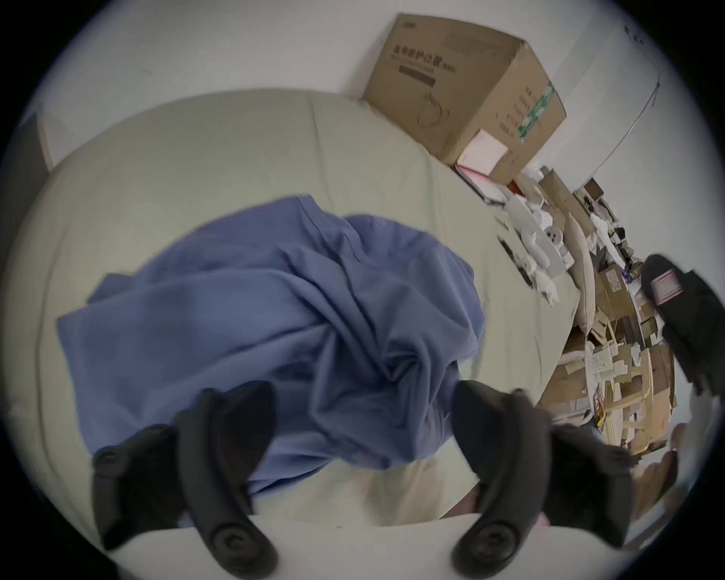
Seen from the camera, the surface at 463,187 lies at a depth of 501 millimetres.
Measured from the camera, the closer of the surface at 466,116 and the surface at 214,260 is the surface at 214,260.
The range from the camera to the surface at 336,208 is 281 millimetres.
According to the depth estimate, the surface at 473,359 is 242 millimetres from the camera.
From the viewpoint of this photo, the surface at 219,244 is 192 millimetres away.
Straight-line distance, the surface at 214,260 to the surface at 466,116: 681 millimetres.
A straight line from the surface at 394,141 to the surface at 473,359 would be 560 millimetres long.
